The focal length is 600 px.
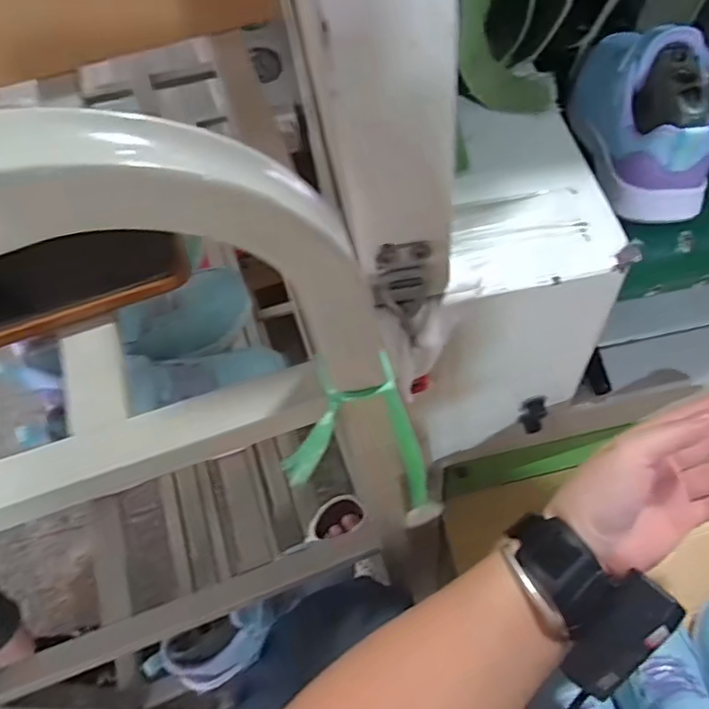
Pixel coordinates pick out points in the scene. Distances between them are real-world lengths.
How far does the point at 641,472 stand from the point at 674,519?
57 mm

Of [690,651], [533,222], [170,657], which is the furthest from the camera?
[170,657]

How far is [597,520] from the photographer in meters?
0.330

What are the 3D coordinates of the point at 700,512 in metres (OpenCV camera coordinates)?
(0.229, 0.105, 0.363)

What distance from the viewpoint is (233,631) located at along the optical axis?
0.564m

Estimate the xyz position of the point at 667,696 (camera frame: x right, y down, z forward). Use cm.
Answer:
(21.3, 23.2, 37.5)

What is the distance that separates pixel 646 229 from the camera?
0.354 meters

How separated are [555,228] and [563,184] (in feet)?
0.112

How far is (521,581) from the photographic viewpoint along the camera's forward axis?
12.87 inches

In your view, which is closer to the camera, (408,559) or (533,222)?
(533,222)

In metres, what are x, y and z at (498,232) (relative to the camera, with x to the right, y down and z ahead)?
(0.077, -0.064, 0.306)

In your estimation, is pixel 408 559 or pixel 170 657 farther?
pixel 170 657

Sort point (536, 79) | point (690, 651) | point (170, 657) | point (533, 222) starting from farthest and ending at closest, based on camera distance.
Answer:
point (170, 657)
point (690, 651)
point (536, 79)
point (533, 222)

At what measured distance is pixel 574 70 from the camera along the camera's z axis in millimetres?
404

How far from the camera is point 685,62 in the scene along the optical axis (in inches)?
12.48

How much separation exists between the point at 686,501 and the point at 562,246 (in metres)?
0.202

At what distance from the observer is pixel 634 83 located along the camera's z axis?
33.8 cm

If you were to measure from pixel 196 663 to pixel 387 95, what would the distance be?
0.548 metres

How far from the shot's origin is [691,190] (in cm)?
32.8

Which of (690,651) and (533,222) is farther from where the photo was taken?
(690,651)

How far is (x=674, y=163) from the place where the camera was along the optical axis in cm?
31.2

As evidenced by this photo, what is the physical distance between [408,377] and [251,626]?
374 millimetres
